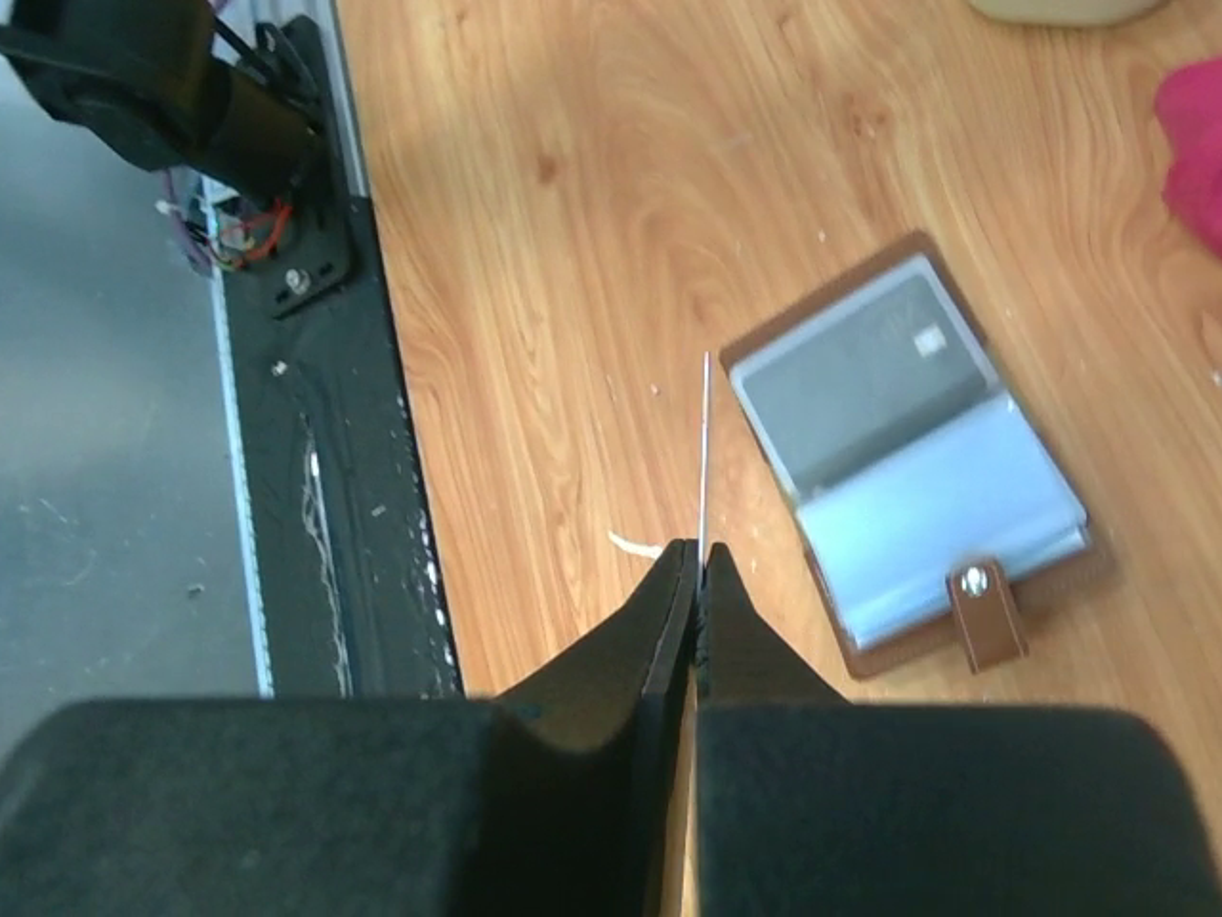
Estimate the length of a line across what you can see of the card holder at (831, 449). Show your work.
Real size ≈ 16.8 cm
Edge pixels: (798, 301), (1011, 659)
Size in the image = √((1011 - 798)² + (659 - 301)²) = 417 px
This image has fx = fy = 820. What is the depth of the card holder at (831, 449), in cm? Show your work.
Distance from the camera = focal length · real size / size in the image = 820 · 16.8 / 417 = 33.0 cm
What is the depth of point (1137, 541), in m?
0.295
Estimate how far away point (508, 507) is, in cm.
40.5
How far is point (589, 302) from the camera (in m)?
0.408
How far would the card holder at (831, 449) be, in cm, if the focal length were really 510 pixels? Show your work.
Distance from the camera = focal length · real size / size in the image = 510 · 16.8 / 417 = 20.5 cm
